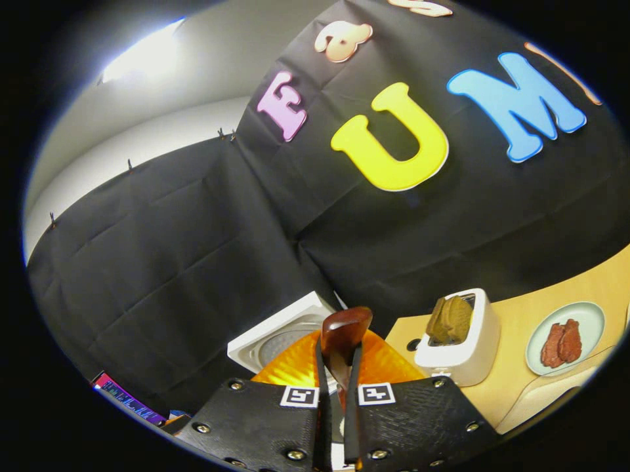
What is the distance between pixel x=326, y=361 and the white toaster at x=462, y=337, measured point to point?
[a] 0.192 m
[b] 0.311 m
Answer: b
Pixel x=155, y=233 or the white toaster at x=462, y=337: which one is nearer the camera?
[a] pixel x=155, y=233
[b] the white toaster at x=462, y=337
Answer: b
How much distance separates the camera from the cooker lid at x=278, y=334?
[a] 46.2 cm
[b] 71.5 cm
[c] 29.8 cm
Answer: c
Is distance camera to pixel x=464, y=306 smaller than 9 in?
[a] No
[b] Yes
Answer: a
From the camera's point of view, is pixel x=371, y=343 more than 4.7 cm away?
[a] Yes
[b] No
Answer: a
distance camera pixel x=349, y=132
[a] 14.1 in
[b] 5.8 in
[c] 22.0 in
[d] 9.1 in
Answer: c
